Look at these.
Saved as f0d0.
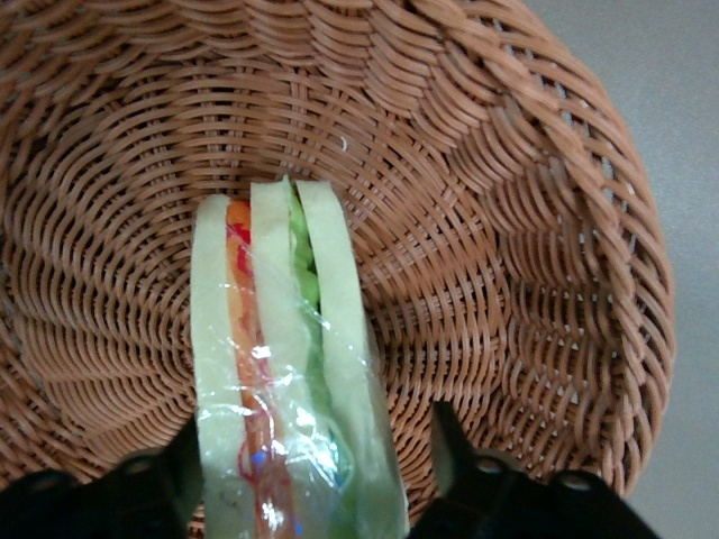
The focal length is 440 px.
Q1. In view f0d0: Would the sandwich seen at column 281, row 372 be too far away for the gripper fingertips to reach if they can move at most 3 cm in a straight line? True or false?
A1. true

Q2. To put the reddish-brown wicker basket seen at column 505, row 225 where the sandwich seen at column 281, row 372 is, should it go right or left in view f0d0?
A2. left

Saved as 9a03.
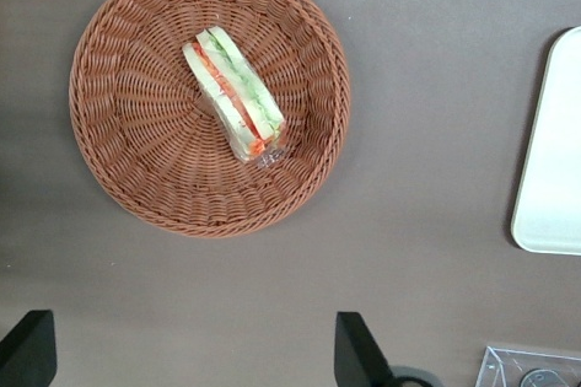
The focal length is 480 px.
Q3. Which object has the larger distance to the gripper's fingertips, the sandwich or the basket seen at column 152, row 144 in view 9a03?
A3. basket

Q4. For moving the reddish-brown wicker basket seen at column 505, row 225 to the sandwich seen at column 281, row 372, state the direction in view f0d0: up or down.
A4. down

